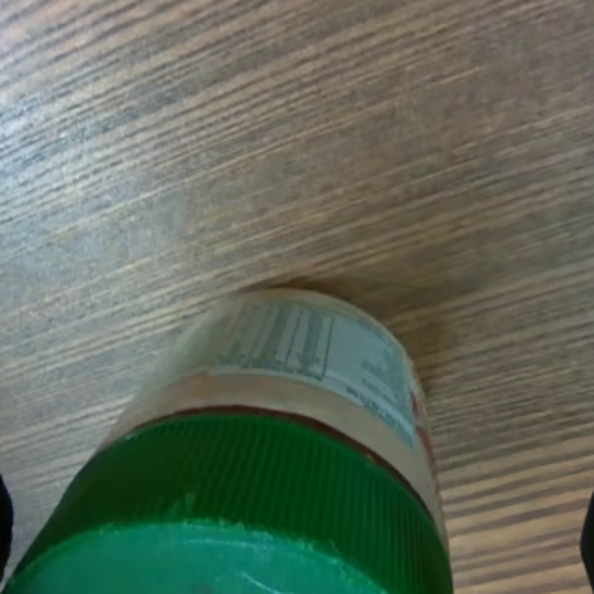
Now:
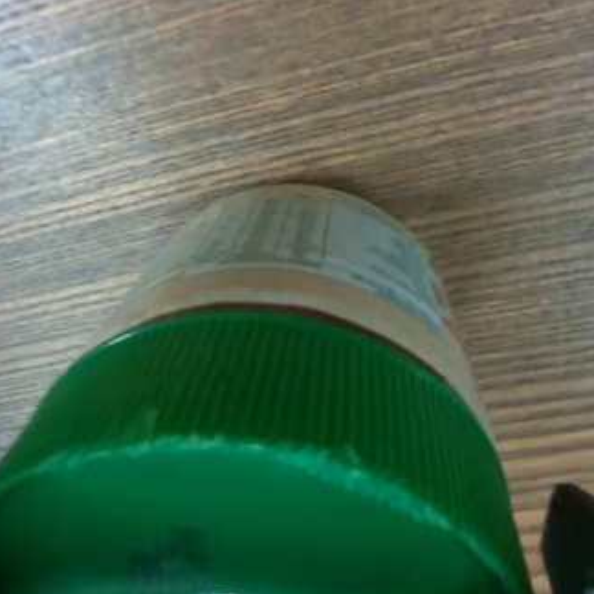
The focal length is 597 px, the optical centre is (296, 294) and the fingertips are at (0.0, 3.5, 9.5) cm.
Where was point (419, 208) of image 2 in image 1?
[450, 292]
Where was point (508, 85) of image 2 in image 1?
[514, 182]
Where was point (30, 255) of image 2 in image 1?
[115, 364]
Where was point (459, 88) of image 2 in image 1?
[471, 190]
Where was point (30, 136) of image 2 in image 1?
[111, 265]
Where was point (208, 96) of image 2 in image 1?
[257, 218]
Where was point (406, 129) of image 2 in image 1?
[429, 228]
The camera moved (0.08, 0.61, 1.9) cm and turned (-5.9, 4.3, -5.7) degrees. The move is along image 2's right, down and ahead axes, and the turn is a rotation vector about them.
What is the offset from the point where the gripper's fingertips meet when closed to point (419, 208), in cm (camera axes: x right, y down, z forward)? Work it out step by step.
Same point in image 1: (450, 292)
Lens distortion: small
With the camera's turn undone = (450, 292) rotated by (5.9, -4.3, 5.7) degrees = (406, 244)
Disparity in y = 244 - 208 = 36 px
Pixels from centre = 244 - 294 = -50 px
Depth = (focal length * move down - pixels from centre * move ahead) / disparity = (597 * 0.61 - (-50) * 1.9) / 36 = (364.17 - (-95)) / 36 = 459.17 / 36 = 12.8 cm
Right of the camera = (x - centre x) * depth / focal length = (419 - 296) * 12.8 / 597 = 2.6 cm
Down from the camera = (y - centre y) * depth / focal length = (208 - 294) * 12.8 / 597 = -1.8 cm
From the fingertips = (right, down, depth) - fingertips = (2.6, -1.8, 12.8) - (0.0, 3.5, 9.5) = (2.6, -5.3, 3.3) cm
Would closing now pinch that exact spot? no
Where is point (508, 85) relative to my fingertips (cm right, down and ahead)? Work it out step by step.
Same point in image 1: (514, 182)
Lens distortion: small
With the camera's turn undone = (514, 182) rotated by (5.9, -4.3, 5.7) degrees = (482, 141)
Disparity in y = 141 - 85 = 56 px
Pixels from centre = 141 - 294 = -153 px
Depth = (focal length * move down - pixels from centre * move ahead) / disparity = (597 * 0.61 - (-153) * 1.9) / 56 = (364.17 - (-290.7)) / 56 = 654.87 / 56 = 11.7 cm
Right of the camera = (x - centre x) * depth / focal length = (508 - 296) * 11.7 / 597 = 4.2 cm
Down from the camera = (y - centre y) * depth / focal length = (85 - 294) * 11.7 / 597 = -4.1 cm
From the fingertips = (right, down, depth) - fingertips = (4.2, -4.1, 11.7) - (0.0, 3.5, 9.5) = (4.2, -7.6, 2.2) cm
Would closing now pinch that exact spot? no
